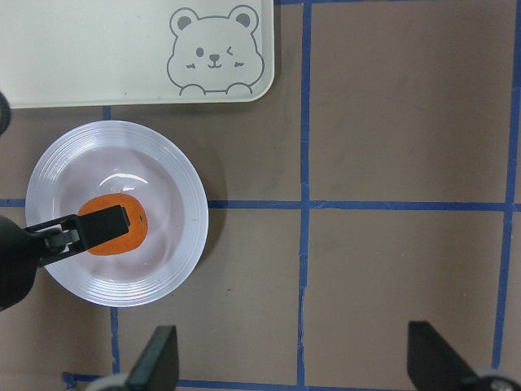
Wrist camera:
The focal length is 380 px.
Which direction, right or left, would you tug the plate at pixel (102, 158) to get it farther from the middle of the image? left
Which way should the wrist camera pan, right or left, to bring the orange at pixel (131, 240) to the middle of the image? left
